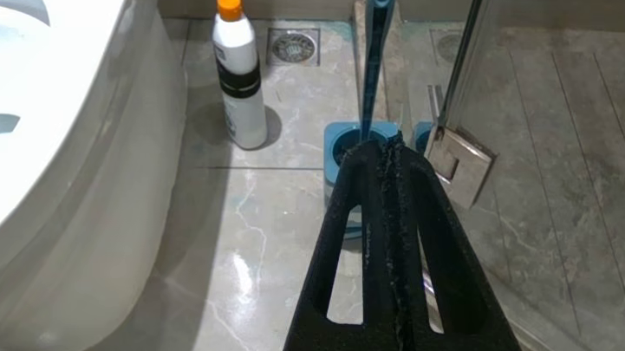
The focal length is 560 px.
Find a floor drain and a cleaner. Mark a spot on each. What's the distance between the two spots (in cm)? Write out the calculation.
Floor drain: pixel (294, 48), depth ≈ 108.5 cm
Cleaner: pixel (232, 33), depth ≈ 75.8 cm
Gap in the image plane ≈ 8.6 cm
Depth gap = 108.5 - 75.8 = 32.7 cm
Straight-line distance = √(gap in the image plane² + depth gap²) = √(8.6² + 32.7²) = 33.8 cm
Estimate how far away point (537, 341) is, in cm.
71.9
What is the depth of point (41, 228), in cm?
46.7
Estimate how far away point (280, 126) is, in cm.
98.1
